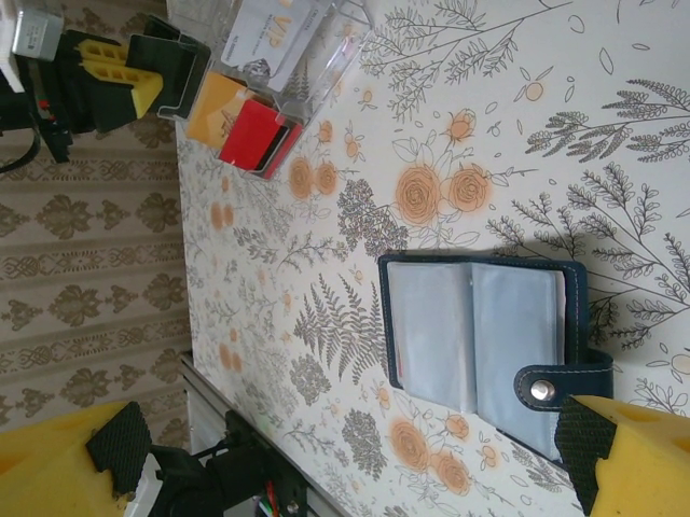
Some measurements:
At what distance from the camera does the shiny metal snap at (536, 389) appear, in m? 0.187 metres
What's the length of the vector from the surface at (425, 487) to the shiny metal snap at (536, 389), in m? 0.180 metres
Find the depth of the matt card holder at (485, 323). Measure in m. 0.244 metres
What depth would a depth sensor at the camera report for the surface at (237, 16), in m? 0.300 metres
